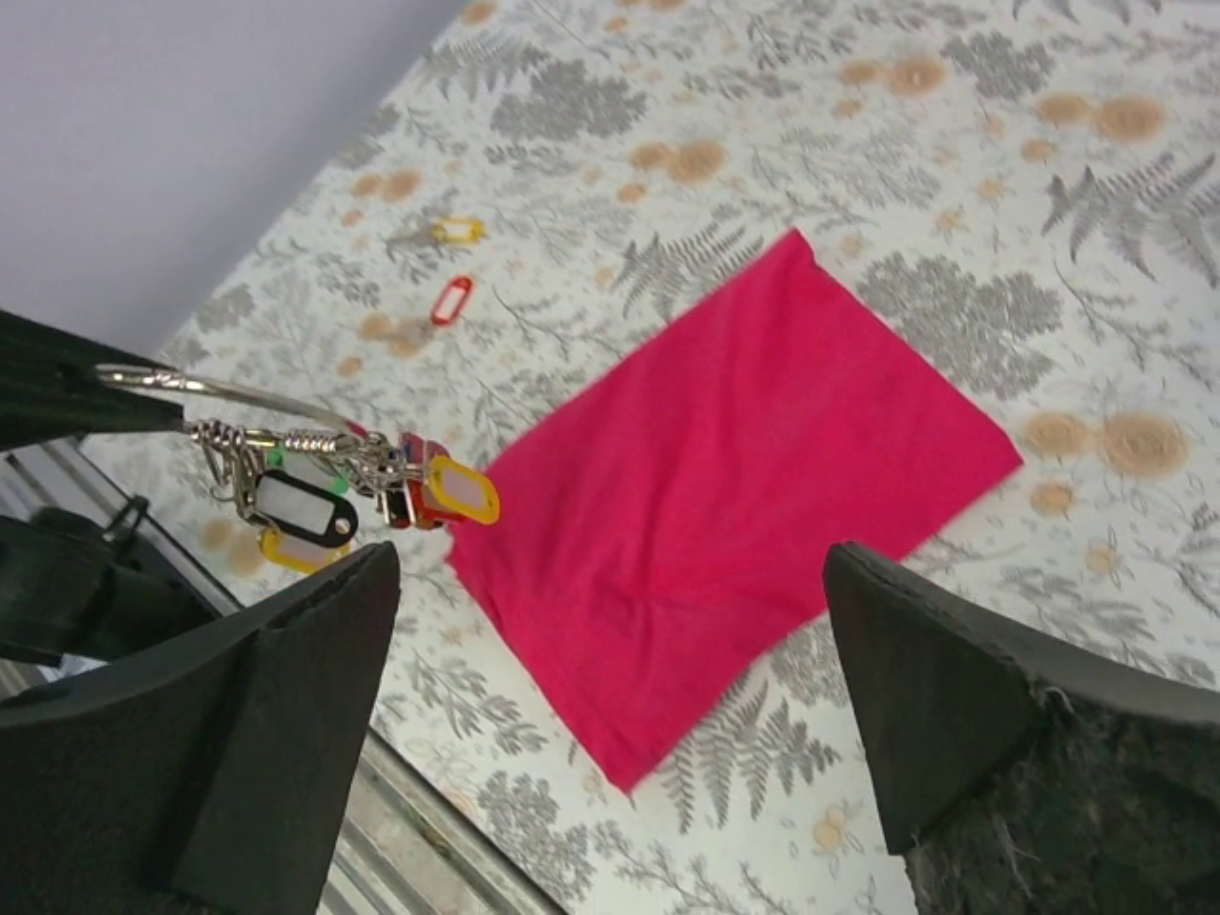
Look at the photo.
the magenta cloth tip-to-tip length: 292 mm
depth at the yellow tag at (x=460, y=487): 313 mm
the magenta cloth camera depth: 441 mm
